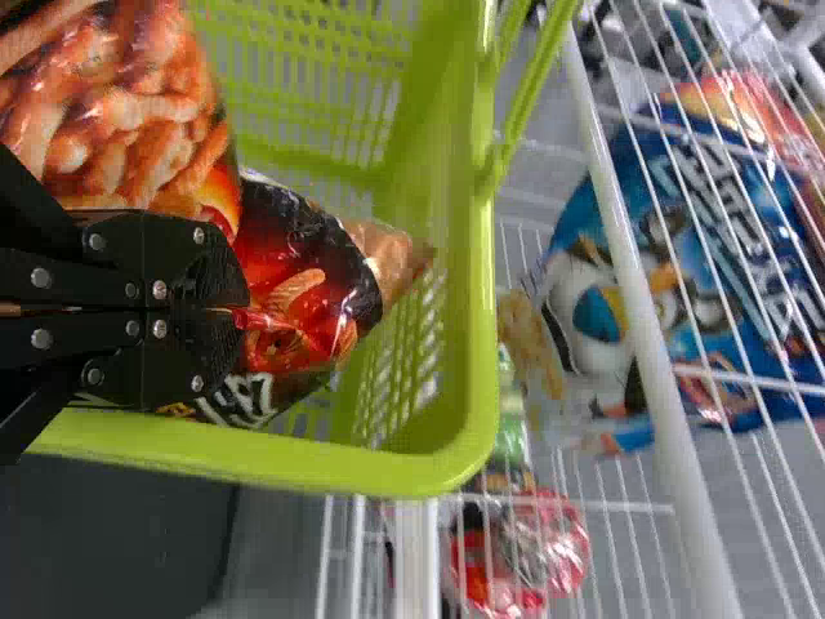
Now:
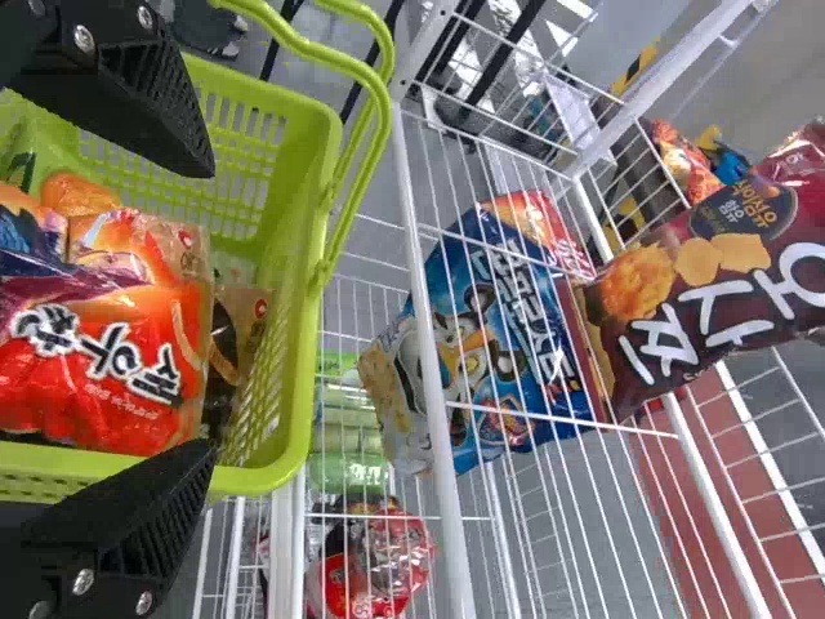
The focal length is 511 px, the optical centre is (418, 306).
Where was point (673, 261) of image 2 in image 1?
out of view
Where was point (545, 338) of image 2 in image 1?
[772, 273]
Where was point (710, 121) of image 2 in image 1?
out of view
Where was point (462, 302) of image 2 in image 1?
[638, 230]
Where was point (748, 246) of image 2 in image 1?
out of view
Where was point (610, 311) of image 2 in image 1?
out of view
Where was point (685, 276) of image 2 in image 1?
out of view
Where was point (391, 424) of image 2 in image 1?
[538, 388]
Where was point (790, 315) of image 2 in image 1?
out of view
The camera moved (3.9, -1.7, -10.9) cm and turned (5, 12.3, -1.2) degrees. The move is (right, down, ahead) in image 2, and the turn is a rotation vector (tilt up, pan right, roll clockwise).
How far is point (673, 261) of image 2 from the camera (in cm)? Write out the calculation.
Same point in image 1: out of view, so can't triangulate
Depth: about 39.3 cm
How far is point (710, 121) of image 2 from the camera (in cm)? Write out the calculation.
Same point in image 1: out of view, so can't triangulate
Depth: about 181.5 cm
